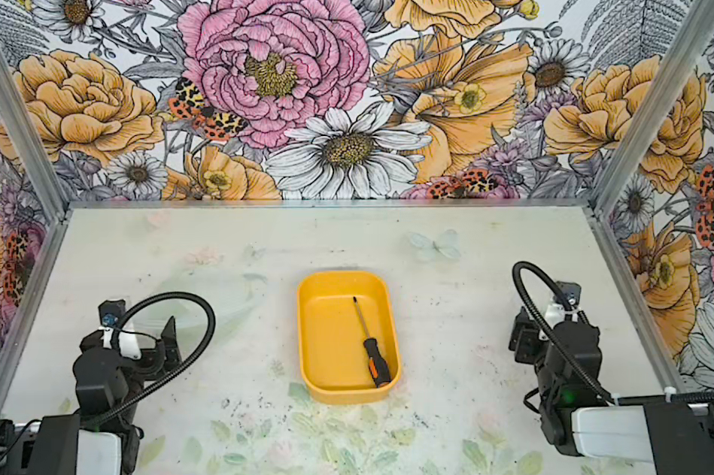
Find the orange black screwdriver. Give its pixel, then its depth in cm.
(381, 376), 94.5 cm
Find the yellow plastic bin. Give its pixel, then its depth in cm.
(333, 361), 98.4 cm
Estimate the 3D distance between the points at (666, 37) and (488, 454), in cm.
77.6
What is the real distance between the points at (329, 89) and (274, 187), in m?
0.27
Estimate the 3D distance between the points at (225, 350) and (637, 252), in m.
0.85
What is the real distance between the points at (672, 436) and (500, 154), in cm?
78.8
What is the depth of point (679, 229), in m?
1.04
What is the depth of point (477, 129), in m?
1.13
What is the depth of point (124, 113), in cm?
110.6
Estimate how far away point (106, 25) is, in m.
0.97
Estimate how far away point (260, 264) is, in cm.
114.5
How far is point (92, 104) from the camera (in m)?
1.09
